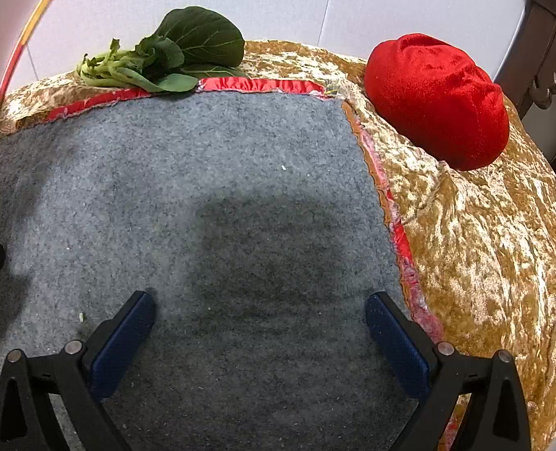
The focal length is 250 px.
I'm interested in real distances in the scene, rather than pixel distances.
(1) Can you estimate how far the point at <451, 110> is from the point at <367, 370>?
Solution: about 19.5 cm
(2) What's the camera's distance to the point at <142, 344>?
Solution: about 8.8 cm
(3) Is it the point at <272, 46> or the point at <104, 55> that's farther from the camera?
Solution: the point at <272, 46>
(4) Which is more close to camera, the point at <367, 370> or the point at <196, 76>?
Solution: the point at <367, 370>
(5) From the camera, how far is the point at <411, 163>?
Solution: about 16.9 cm
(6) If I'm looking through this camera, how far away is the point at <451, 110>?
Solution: about 15.2 cm
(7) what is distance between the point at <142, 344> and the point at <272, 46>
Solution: about 30.7 cm
